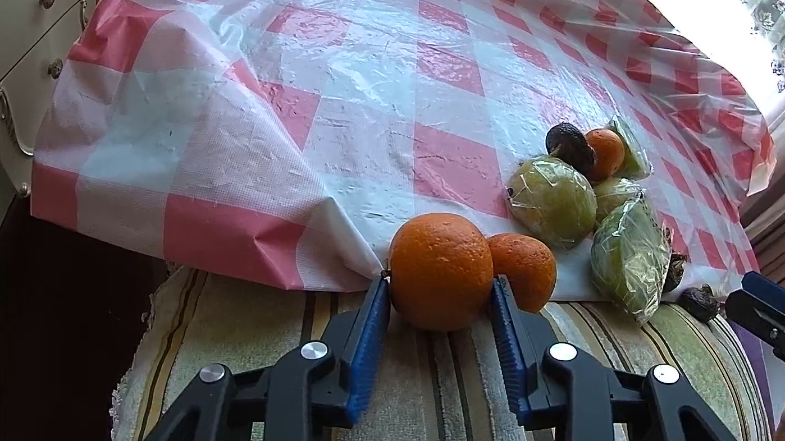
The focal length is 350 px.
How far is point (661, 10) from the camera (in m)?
0.597
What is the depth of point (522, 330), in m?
0.089
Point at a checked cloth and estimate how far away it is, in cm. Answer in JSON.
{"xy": [349, 64], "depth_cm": 21.0}
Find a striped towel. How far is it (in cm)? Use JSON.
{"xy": [441, 419], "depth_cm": 10.2}
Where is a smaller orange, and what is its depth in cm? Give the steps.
Pixel: (526, 270)
Edge pixels: (500, 233), (549, 298)
Span in the image = √((549 − 500)² + (298 − 233)²) = 81 px
Real span ≈ 3.3 cm
Distance from the camera = focal length × real span ÷ span in the image = 350 × 3.3 ÷ 81 = 14.3 cm
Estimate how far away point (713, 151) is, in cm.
49.8
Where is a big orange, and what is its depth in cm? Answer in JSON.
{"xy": [441, 270], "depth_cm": 10.7}
